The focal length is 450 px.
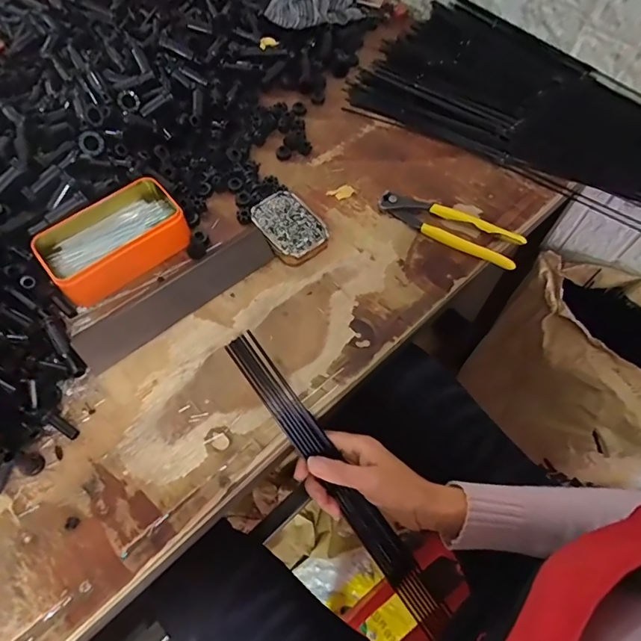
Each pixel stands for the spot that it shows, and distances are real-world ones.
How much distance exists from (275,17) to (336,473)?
0.588 meters

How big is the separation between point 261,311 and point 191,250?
0.107m

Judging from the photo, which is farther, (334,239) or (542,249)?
(542,249)

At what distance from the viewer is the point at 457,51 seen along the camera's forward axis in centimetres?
60.2

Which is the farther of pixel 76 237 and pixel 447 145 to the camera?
pixel 447 145

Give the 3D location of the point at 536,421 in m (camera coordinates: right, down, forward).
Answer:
(0.325, 0.152, 0.675)

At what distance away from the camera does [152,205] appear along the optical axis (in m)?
0.508

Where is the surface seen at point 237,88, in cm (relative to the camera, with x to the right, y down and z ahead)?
(-11.1, -31.3, 60.6)

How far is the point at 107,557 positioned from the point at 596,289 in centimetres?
75.9

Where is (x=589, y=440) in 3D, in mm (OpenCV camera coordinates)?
(364, 162, 607)

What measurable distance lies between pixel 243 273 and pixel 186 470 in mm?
197

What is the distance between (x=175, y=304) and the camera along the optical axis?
0.451 m

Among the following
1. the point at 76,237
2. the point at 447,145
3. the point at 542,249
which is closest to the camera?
the point at 76,237

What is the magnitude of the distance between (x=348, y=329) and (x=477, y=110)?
34.6cm

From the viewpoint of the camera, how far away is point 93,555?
36.2 centimetres

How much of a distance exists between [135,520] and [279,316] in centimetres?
22.6

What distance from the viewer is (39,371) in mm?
424

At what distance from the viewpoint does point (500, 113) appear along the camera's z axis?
1.855 ft

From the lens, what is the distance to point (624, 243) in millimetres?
679

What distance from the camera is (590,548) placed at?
0.290m

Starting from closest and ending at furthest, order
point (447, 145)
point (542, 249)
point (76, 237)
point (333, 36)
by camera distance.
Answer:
point (76, 237) < point (447, 145) < point (333, 36) < point (542, 249)

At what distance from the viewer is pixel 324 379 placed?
1.429 feet
